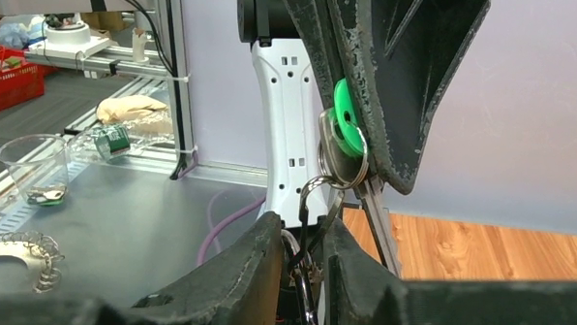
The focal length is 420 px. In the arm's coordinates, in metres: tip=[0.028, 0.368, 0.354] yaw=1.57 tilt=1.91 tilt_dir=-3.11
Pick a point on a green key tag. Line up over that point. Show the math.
Green key tag: at (351, 147)
Going straight down, the gripper lands at: (301, 222)
Gap right in the picture ≈ 0.011 m
Gap up in the picture ≈ -0.023 m (measured in the arm's xy plane; from this camera angle, the point appears above the landing spot)
Picture right, in the arm's axes = (cos(yaw), sin(yaw)) = (cos(1.57), sin(1.57)) = (0.001, 1.000)
Picture up, in the arm's axes = (-sin(yaw), cos(yaw)) = (-1.000, 0.001)
Move = gap right * picture right + gap up * picture up = 0.011 * (0.001, 1.000) + (-0.023) * (-1.000, 0.001) = (0.023, 0.011) m
New position = tip + move = (0.028, 0.368) + (0.023, 0.011) = (0.051, 0.379) m
Length of the move = sqrt(0.023^2 + 0.011^2) = 0.025 m
Lined up to begin with (within 0.02 m)? 0.025 >= 0.02, so no
